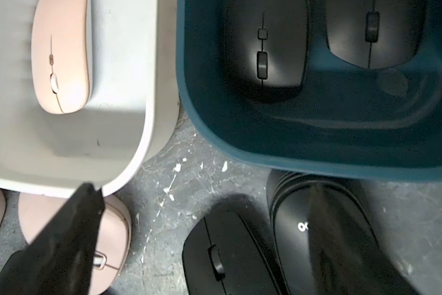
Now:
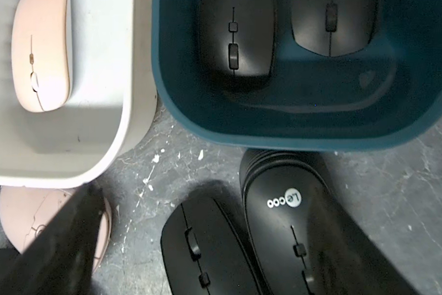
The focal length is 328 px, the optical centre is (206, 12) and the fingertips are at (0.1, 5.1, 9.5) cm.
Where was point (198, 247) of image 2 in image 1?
[221, 266]
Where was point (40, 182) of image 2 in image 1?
[59, 191]
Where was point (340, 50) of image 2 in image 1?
[381, 63]
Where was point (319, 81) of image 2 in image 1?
[355, 94]
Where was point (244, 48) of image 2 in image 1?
[273, 56]
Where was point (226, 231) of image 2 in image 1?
[252, 250]
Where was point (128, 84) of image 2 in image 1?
[150, 90]
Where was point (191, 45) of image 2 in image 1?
[216, 51]
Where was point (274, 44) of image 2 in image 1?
[306, 53]
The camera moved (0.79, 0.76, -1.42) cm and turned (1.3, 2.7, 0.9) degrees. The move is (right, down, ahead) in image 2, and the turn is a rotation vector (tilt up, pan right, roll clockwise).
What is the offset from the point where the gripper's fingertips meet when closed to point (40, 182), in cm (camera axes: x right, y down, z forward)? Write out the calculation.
Same point in image 1: (59, 191)
Lens distortion: small
Without the rotation = (59, 191) rotated by (-1.3, -2.7, -0.9) degrees = (41, 208)
Parallax in y = 208 - 182 = 26 px
Pixels from centre = 208 - 12 = 196 px
Depth = (focal length * move down - pixels from centre * move ahead) / parallax = (328 * 0.76 - 196 * (-1.42)) / 26 = (249.28 - (-278.32)) / 26 = 527.6 / 26 = 20.3 cm
Right of the camera: about -10.2 cm
Down from the camera: about 9.8 cm
Offset = (right, down, depth) - fingertips = (-10.2, 9.8, 20.3) - (0.1, 5.1, 9.5) = (-10.3, 4.7, 10.8) cm
Between the fingers? no
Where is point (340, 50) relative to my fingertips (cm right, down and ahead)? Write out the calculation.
Same point in image 1: (381, 63)
Lens distortion: small
Without the rotation = (381, 63) rotated by (-1.3, -2.7, -0.9) degrees = (363, 67)
Parallax in x = 363 - 340 = 23 px
Pixels from centre = 363 - 206 = 157 px
Depth = (focal length * move right - pixels from centre * move ahead) / parallax = (328 * 0.79 - 157 * (-1.42)) / 23 = (259.12 - (-222.94)) / 23 = 482.06 / 23 = 21.0 cm
Right of the camera = (x - centre x) * depth / focal length = (340 - 206) * 21.0 / 328 = 8.6 cm
Down from the camera = (y - centre y) * depth / focal length = (50 - 12) * 21.0 / 328 = 2.4 cm
Offset = (right, down, depth) - fingertips = (8.6, 2.4, 21.0) - (0.1, 5.1, 9.5) = (8.5, -2.7, 11.5) cm
Between the fingers? no
